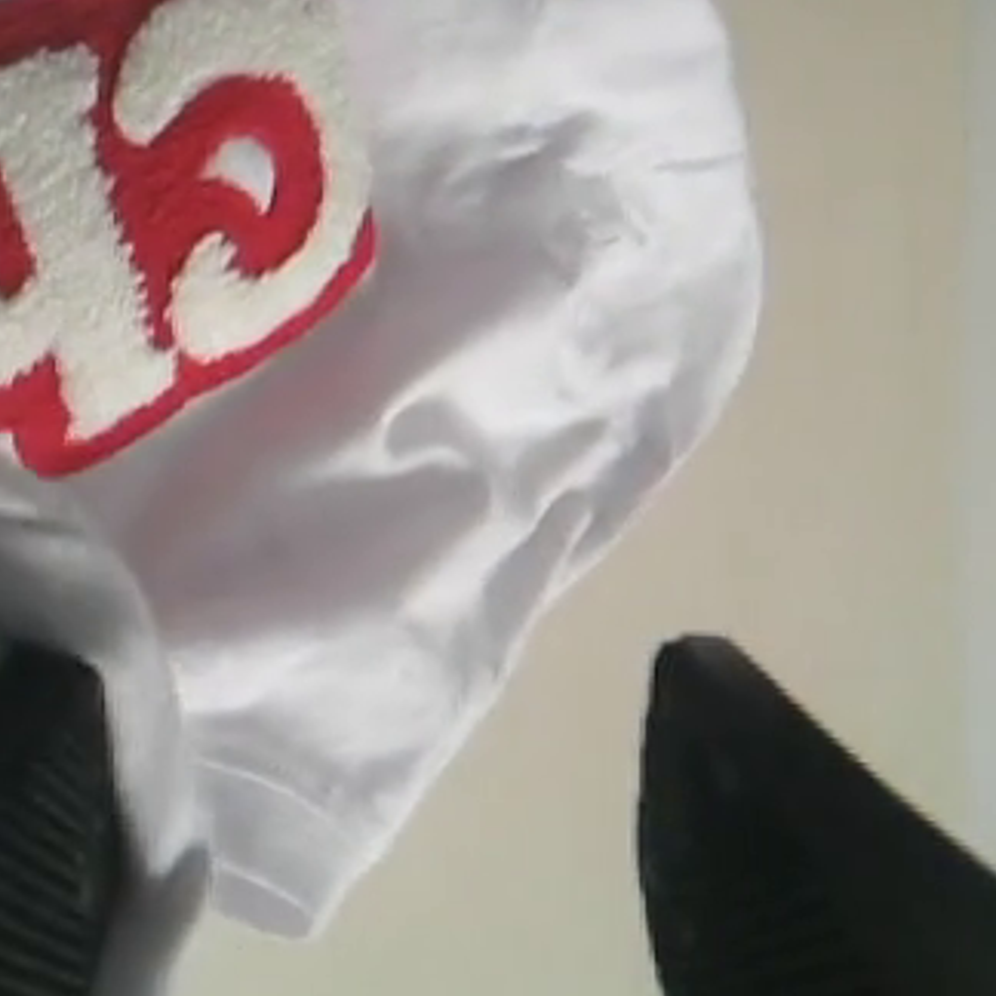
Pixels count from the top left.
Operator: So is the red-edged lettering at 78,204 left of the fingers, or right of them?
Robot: Left.
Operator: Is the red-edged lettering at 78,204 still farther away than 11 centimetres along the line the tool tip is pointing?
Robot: Yes.
